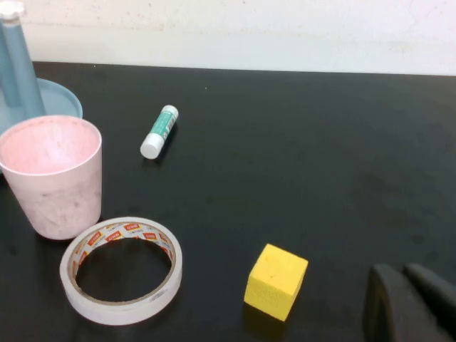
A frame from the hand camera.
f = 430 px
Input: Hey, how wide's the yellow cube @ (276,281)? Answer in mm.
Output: Around 36 millimetres across.
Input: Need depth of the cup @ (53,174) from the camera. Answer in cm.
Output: 31 centimetres from the camera.
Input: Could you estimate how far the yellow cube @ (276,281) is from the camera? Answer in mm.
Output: 304 millimetres from the camera.
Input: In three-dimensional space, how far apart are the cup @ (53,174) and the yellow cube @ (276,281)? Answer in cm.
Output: ~18 centimetres
